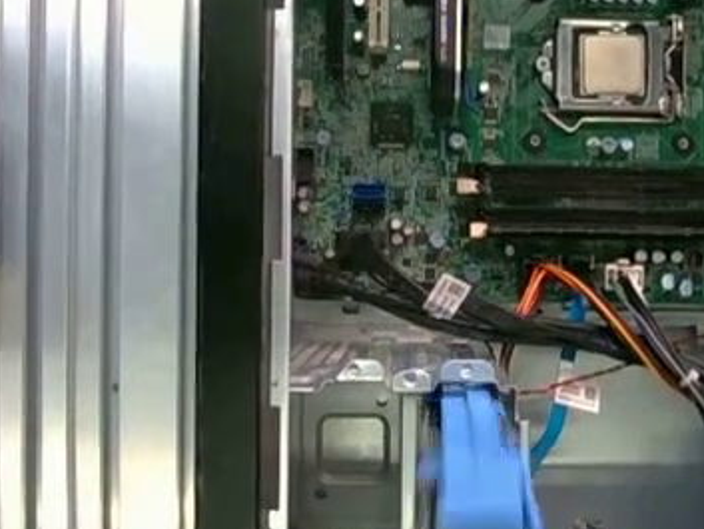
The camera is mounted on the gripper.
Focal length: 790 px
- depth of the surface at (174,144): 41.8 cm
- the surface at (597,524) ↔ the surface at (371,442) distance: 12.5 cm
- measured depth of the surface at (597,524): 40.0 cm
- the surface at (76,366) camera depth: 42.3 cm
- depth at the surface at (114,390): 42.3 cm
